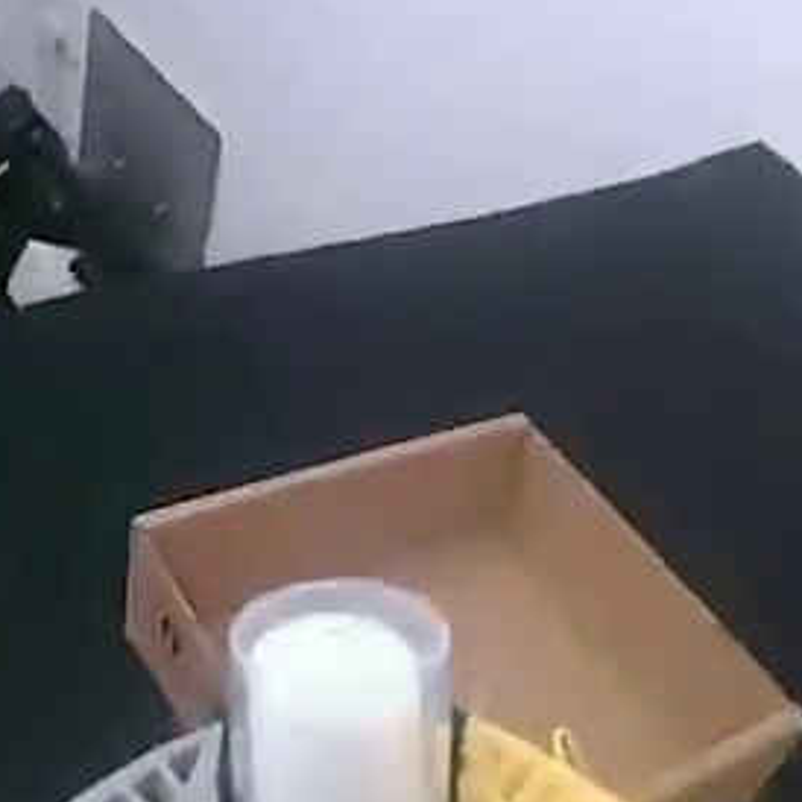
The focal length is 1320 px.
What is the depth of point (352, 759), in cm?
11.7
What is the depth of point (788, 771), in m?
0.468
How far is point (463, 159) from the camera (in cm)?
101.2
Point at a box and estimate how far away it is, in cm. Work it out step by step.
Pixel: (326, 493)
Opposite edges: (136, 521), (758, 662)
Size in the image = √((758 - 136)² + (662 - 521)²) = 638 px
True size ≈ 21.4 cm
Distance from the camera = focal length · true size / size in the image = 1320 · 21.4 / 638 = 44.3 cm
